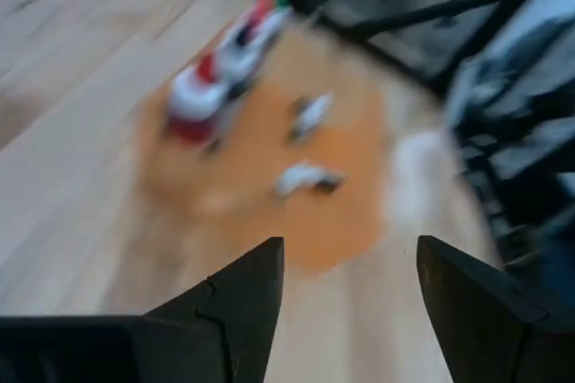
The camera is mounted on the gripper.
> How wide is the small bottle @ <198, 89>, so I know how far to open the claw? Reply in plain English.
Around 3.3 cm across.
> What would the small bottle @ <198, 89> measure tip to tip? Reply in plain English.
Approximately 5.2 cm.
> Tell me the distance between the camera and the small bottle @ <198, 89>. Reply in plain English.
20.1 cm from the camera.
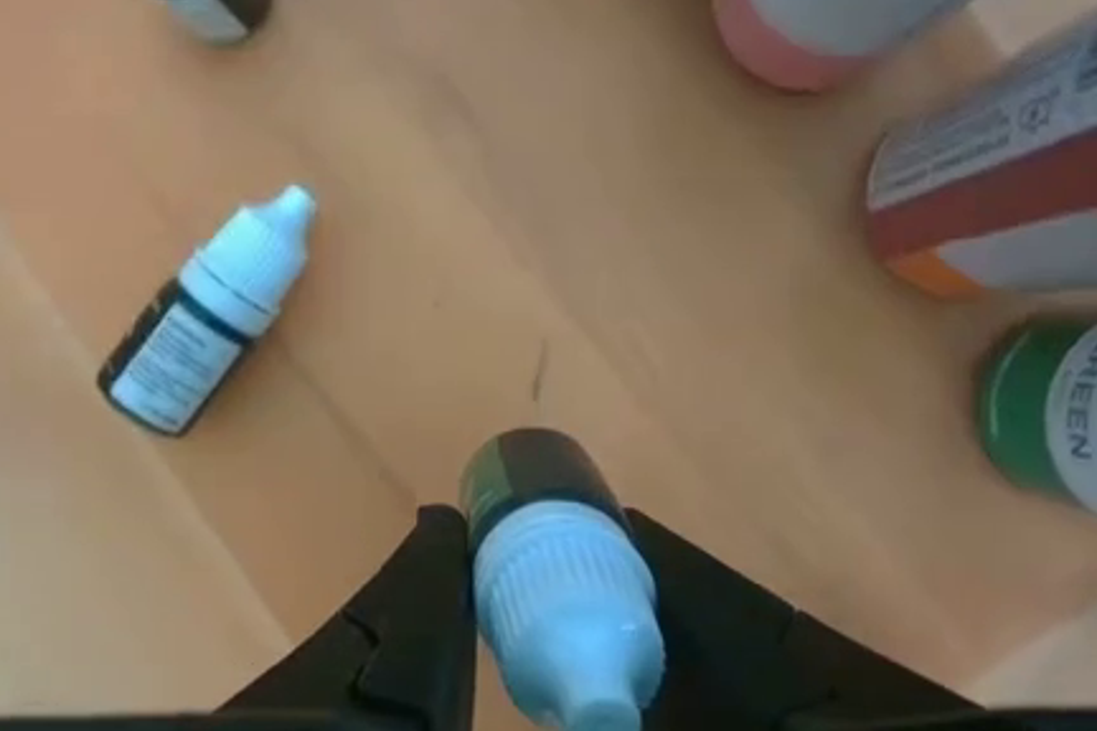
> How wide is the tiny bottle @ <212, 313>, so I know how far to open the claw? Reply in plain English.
Around 1.7 cm across.
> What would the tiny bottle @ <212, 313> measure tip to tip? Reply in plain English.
Approximately 4.9 cm.
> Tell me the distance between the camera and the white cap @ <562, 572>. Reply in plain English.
8.0 cm from the camera.
